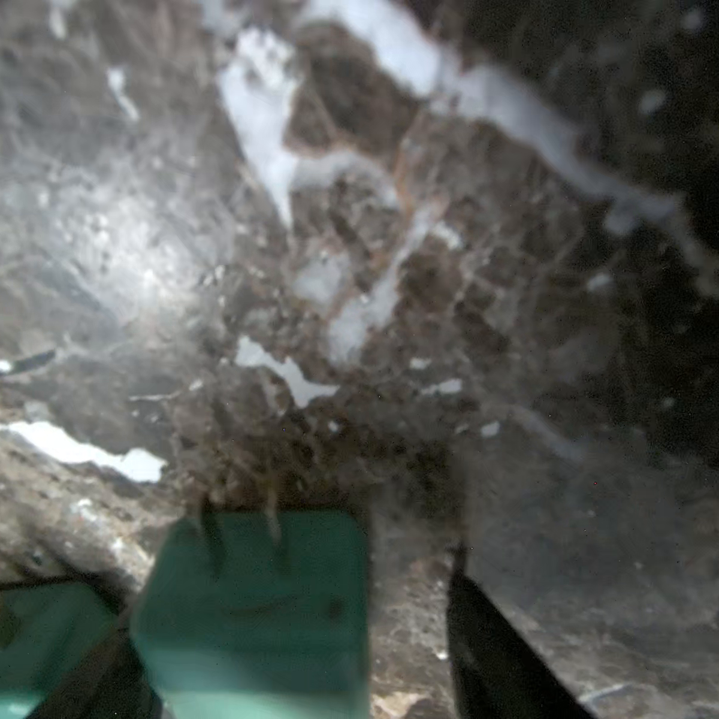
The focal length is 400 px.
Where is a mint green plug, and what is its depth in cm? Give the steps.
Pixel: (248, 622)
Edges: (131, 617), (366, 614)
Apparent size = √((366 - 131)² + (617 - 614)²) = 235 px
Real size ≈ 4.1 cm
Distance = focal length × real size / apparent size = 400 × 4.1 / 235 = 7.0 cm
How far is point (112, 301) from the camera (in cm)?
6.6
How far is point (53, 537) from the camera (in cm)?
9.5
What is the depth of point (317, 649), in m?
0.064
